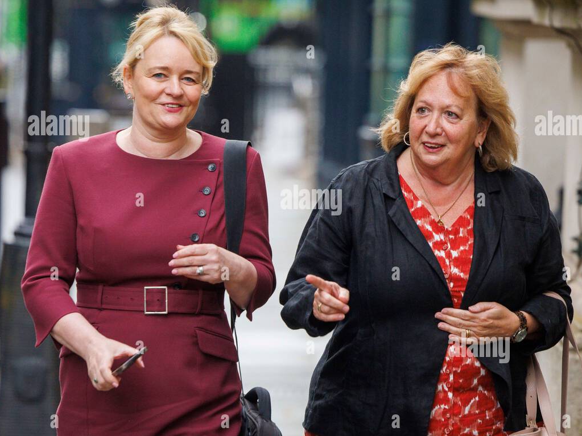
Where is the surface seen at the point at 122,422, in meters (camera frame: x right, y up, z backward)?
(-0.49, -0.59, -7.19)

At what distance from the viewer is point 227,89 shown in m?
50.5

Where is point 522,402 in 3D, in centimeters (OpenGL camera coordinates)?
(71, -57, -759)

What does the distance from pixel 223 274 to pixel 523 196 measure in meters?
1.14

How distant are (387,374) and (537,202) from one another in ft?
2.73

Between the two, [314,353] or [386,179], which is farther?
[314,353]

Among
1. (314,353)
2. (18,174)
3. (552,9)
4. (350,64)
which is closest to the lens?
(552,9)

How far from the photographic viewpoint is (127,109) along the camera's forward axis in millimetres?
58731

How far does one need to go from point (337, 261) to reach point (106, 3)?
59912mm

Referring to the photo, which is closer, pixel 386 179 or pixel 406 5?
pixel 386 179

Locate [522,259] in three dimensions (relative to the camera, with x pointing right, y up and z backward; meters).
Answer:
(0.71, -0.13, -7.53)

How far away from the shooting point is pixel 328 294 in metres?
6.93

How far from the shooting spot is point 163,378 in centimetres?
720

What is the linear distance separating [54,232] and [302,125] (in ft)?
232

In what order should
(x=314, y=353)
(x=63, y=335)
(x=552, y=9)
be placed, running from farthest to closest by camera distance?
(x=314, y=353) > (x=552, y=9) > (x=63, y=335)

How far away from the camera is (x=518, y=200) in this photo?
7647mm

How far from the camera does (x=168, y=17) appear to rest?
7267 millimetres

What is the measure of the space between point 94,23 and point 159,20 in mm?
59398

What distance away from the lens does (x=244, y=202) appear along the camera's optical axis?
293 inches

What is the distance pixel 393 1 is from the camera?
28032 millimetres

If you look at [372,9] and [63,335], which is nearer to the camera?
[63,335]

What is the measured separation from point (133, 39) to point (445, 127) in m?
0.96

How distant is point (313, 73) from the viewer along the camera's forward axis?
6989cm
